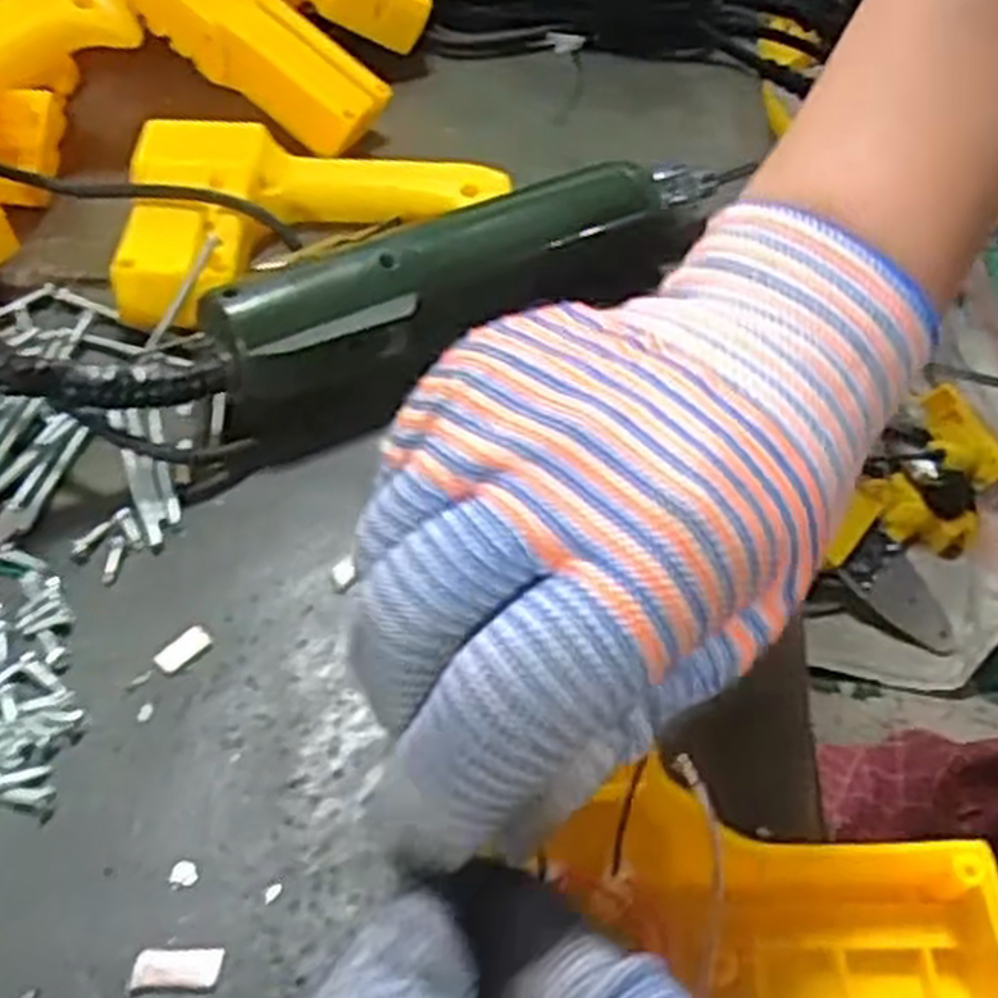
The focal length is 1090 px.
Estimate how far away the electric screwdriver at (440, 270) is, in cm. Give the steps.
Edges: (203, 336), (749, 168)
Physical span across the line of sight ~ 21.3 cm
Apparent span = sqrt((749 - 203)**2 + (336 - 168)**2) = 571 px
Depth = focal length * physical span / apparent span = 1090 * 21.3 / 571 = 40.7 cm
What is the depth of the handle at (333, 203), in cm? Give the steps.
Edges: (128, 174), (511, 186)
Physical span across the line of sight ~ 15.1 cm
Apparent span = sqrt((511 - 128)**2 + (186 - 174)**2) = 383 px
Depth = focal length * physical span / apparent span = 1090 * 15.1 / 383 = 43.0 cm
